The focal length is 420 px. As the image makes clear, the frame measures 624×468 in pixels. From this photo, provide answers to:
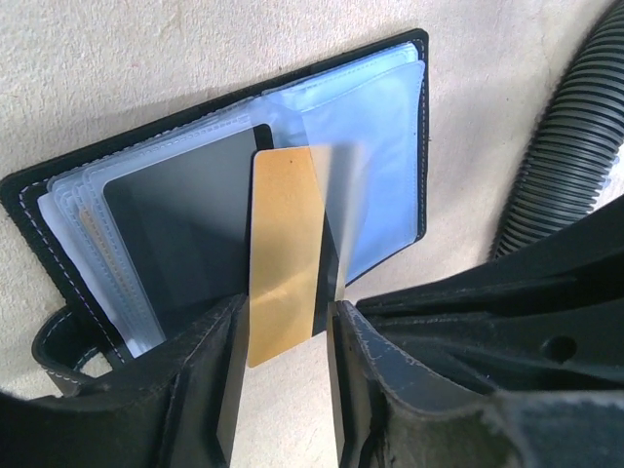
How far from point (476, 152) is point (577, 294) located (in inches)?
4.72

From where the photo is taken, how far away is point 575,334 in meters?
0.121

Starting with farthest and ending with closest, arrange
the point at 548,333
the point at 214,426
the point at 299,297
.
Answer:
the point at 299,297 > the point at 548,333 > the point at 214,426

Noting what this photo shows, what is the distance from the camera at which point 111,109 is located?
116 mm

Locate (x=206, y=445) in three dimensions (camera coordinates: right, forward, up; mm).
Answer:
(-23, 92, -47)

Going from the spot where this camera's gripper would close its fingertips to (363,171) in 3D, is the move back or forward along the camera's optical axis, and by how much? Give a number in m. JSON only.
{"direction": "forward", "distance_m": 0.026}

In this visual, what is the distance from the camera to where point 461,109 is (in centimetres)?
21.6

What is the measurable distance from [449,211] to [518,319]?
0.119 meters

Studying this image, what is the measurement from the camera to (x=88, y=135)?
0.114 metres

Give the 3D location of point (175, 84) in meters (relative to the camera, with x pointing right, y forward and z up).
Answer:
(-0.040, 0.124, 0.044)

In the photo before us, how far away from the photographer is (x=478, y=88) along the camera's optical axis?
8.57 inches

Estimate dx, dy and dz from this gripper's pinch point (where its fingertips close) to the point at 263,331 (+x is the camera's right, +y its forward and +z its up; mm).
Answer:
(-10, 18, -14)

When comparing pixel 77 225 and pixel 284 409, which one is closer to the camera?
pixel 77 225

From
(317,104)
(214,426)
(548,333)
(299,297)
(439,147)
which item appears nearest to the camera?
(214,426)

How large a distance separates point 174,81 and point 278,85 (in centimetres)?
3.6

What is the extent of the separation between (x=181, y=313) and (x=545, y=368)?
0.374 feet

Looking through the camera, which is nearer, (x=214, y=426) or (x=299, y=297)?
(x=214, y=426)

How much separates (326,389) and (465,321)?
11.7cm

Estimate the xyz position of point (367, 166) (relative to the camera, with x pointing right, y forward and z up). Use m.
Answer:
(0.023, 0.175, 0.028)

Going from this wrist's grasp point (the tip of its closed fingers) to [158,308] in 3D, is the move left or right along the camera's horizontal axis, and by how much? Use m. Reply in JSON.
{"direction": "left", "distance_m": 0.040}

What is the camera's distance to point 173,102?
0.411 feet

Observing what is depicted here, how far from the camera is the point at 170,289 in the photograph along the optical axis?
0.132 m

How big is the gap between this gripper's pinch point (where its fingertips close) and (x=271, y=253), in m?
0.020

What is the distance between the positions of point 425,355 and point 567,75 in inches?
8.83

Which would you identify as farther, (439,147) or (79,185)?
(439,147)

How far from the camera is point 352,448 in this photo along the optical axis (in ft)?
0.294

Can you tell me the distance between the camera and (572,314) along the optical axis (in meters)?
0.125
